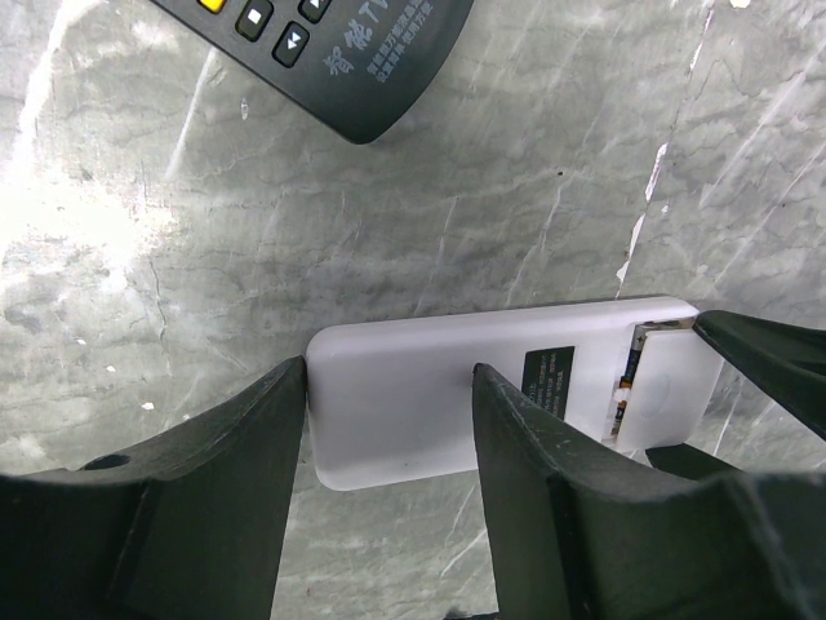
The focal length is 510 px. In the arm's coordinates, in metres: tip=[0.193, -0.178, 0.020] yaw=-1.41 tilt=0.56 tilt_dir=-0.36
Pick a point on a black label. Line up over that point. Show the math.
Black label: pixel (546, 377)
Going straight down, the gripper lands at: (391, 373)
Gap right in the picture: about 0.050 m
Gap up in the picture: about -0.006 m
Picture right, in the arm's axes = (cos(yaw), sin(yaw)) = (cos(-1.41), sin(-1.41)) = (0.160, -0.987)
Picture up, in the arm's axes = (-sin(yaw), cos(yaw)) = (0.987, 0.160)
Move = gap right * picture right + gap up * picture up = 0.050 * (0.160, -0.987) + (-0.006) * (0.987, 0.160) = (0.002, -0.050) m
Target = tip + move = (0.193, -0.178) + (0.002, -0.050) = (0.195, -0.228) m
Distance to move = sqrt(0.002^2 + (-0.050)^2) = 0.050 m
Lined up before moving (within 0.02 m)? 0.050 >= 0.02, so no
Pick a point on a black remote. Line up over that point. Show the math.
Black remote: pixel (354, 61)
Going straight down, the gripper lands at: (391, 373)
Gap right in the picture: about -0.010 m
Gap up in the picture: about 0.083 m
Picture right, in the arm's axes = (cos(yaw), sin(yaw)) = (cos(-1.41), sin(-1.41)) = (0.160, -0.987)
Picture up, in the arm's axes = (-sin(yaw), cos(yaw)) = (0.987, 0.160)
Move = gap right * picture right + gap up * picture up = -0.010 * (0.160, -0.987) + 0.083 * (0.987, 0.160) = (0.080, 0.023) m
Target = tip + move = (0.193, -0.178) + (0.080, 0.023) = (0.273, -0.155) m
Distance to move = sqrt(0.080^2 + 0.023^2) = 0.083 m
Lined up before moving (within 0.02 m)? 0.083 >= 0.02, so no
